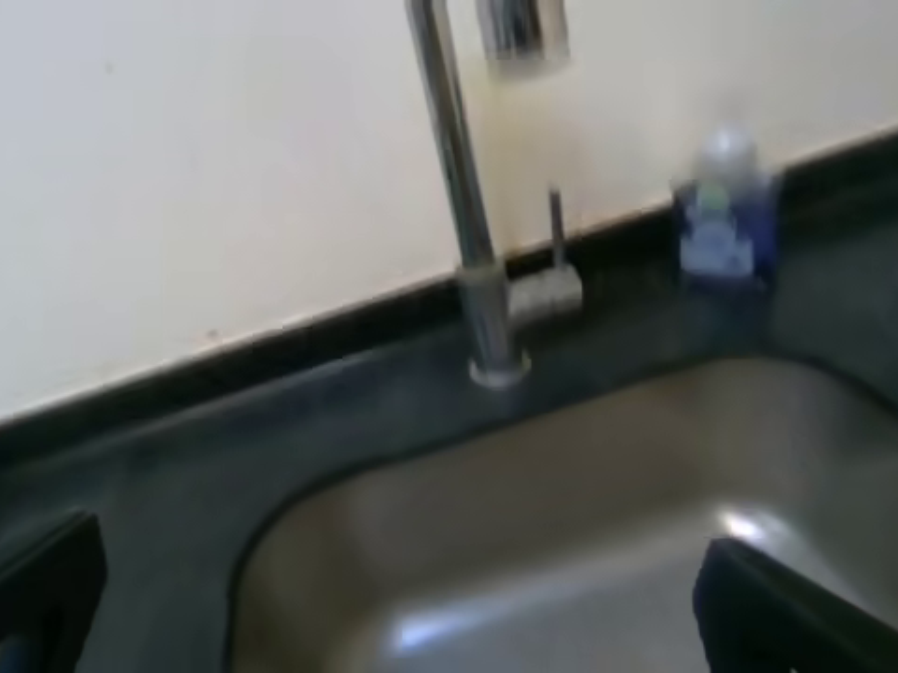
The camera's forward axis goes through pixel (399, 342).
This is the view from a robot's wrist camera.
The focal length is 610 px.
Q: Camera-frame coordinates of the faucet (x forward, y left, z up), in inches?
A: (17.9, -3.1, -0.7)
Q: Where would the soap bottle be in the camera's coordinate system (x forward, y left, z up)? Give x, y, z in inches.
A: (17.6, -9.4, 4.1)
